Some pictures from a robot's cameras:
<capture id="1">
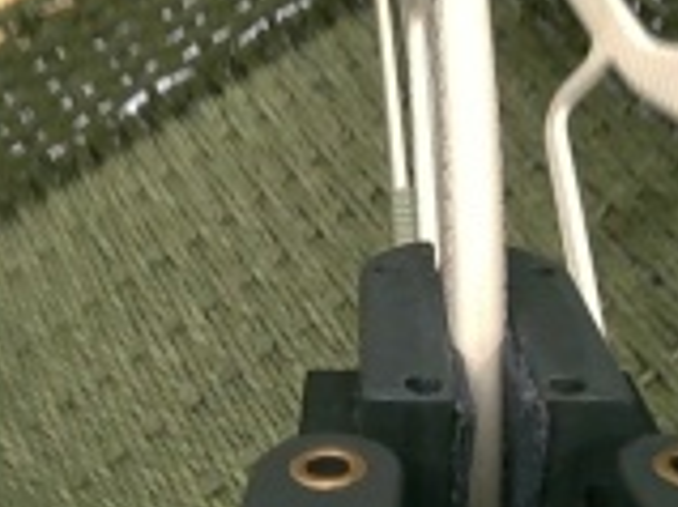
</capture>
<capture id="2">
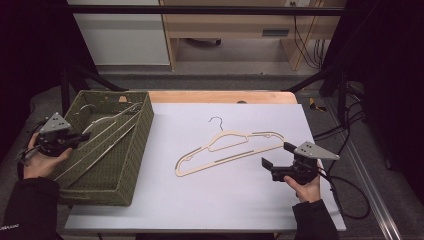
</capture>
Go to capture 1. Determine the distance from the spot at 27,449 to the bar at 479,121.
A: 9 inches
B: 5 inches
A
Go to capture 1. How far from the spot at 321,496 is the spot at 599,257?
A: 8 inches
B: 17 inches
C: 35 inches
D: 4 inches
A
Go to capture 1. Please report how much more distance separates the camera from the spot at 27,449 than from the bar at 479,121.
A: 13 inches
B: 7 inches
B
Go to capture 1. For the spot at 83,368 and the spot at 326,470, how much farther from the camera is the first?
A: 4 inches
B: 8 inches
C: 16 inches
B
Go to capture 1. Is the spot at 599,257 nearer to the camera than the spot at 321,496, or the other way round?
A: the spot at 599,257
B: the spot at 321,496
B
